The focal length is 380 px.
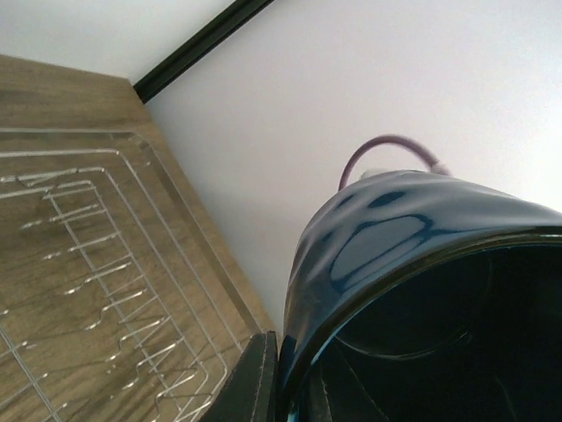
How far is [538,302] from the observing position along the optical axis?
0.111 m

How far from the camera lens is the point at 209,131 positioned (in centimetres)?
72.8

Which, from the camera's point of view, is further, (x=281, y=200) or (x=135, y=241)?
(x=281, y=200)

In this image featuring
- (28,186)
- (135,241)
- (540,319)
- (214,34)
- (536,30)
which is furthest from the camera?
(214,34)

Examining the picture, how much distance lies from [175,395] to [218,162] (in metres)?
0.427

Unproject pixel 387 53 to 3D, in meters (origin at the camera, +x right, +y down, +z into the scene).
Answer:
(0.174, -0.257, 0.618)

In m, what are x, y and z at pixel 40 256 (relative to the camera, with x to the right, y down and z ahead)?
(-0.245, 0.046, 0.386)

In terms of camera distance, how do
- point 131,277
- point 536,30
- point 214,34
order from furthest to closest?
1. point 214,34
2. point 536,30
3. point 131,277

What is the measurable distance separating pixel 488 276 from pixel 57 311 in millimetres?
389

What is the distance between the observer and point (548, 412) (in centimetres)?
10.2

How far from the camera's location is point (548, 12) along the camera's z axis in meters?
0.544

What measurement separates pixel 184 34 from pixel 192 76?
0.080m

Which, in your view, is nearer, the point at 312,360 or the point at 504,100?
the point at 312,360

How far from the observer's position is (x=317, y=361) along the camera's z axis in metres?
0.073

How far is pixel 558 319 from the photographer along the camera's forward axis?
10.5 cm

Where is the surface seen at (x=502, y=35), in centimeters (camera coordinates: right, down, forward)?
(33.6, -26.7, 56.6)

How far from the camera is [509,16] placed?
22.03 inches

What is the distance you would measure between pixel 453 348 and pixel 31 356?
1.163 ft

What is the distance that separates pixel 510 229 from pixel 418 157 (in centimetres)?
61.1

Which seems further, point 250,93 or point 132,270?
point 250,93

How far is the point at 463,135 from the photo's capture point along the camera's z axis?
23.96 inches

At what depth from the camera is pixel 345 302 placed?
0.065 m

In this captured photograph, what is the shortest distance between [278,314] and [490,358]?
66.0 cm
